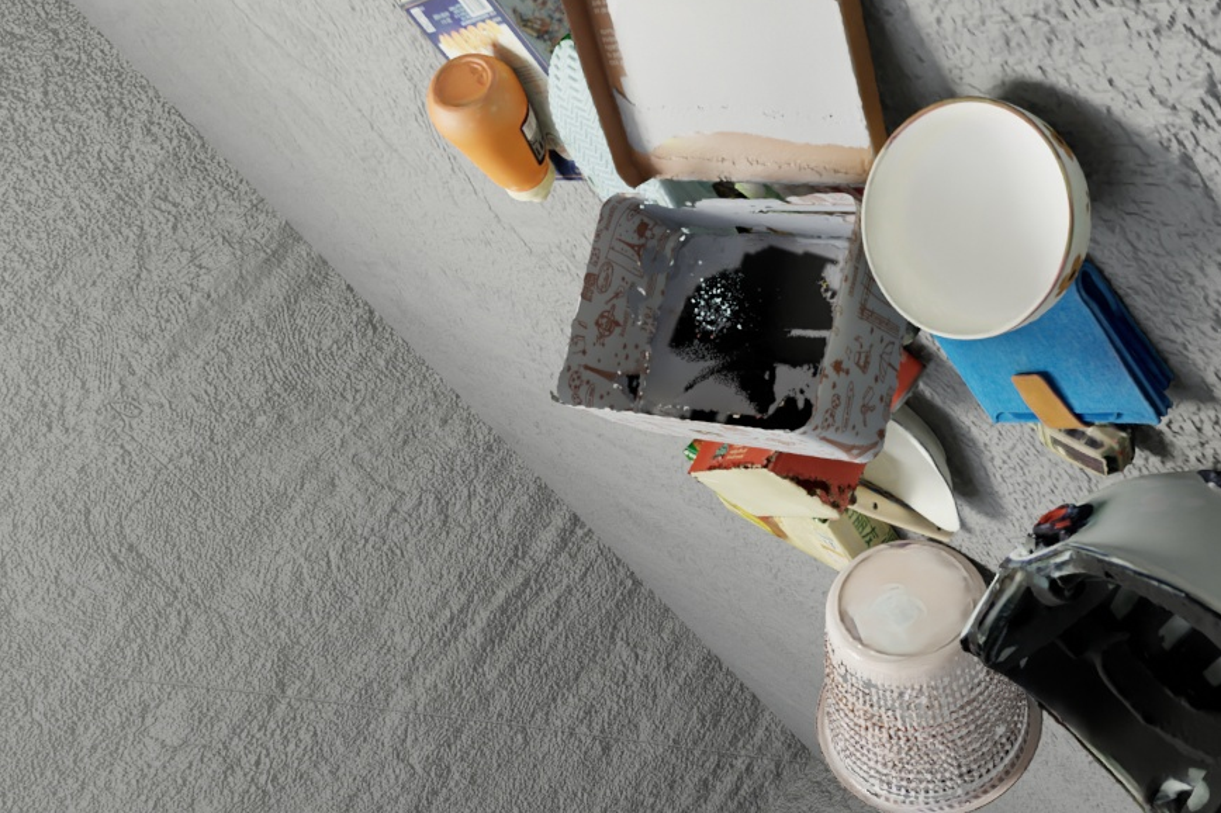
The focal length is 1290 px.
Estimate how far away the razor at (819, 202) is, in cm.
85.0
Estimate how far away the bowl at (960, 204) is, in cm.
62.3
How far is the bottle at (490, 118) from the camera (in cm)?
94.0
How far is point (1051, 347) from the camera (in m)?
0.714
